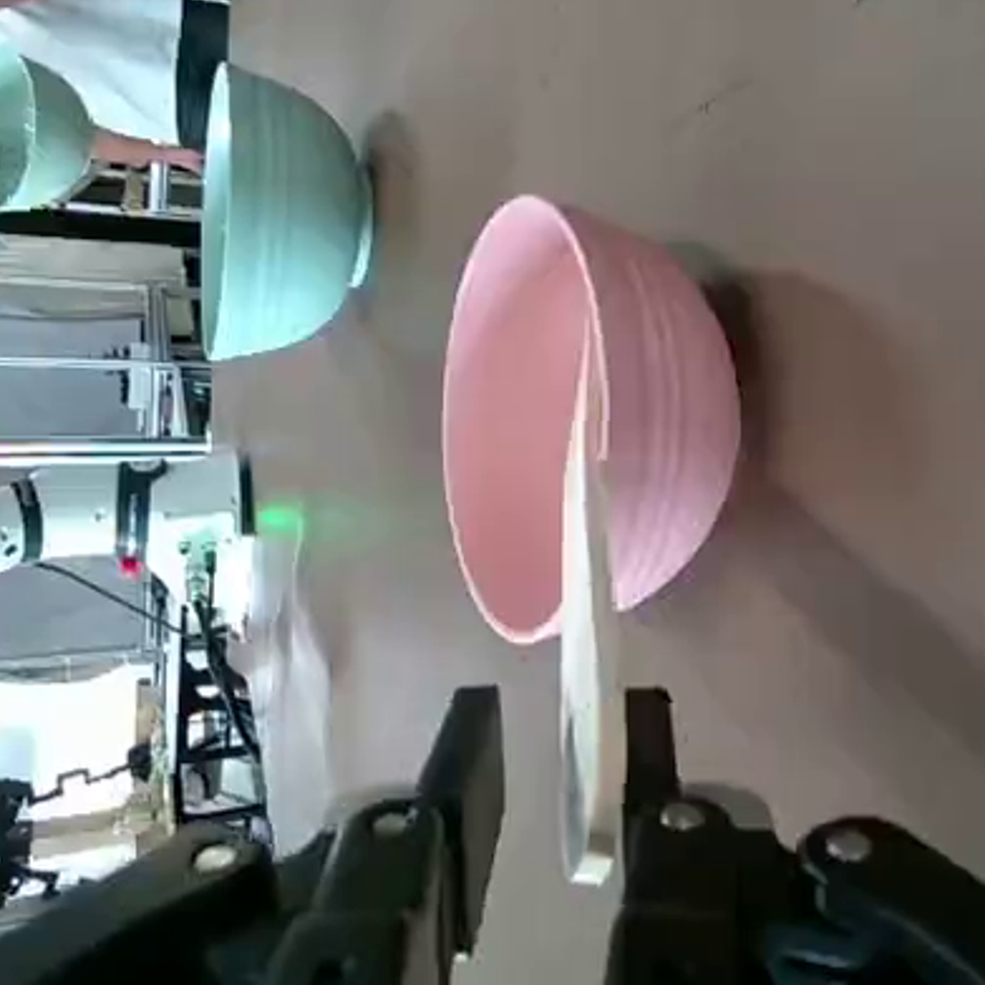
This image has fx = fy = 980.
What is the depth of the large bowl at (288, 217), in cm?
62.5
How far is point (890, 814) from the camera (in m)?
0.213
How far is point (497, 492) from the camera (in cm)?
31.3
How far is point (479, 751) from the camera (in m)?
0.126
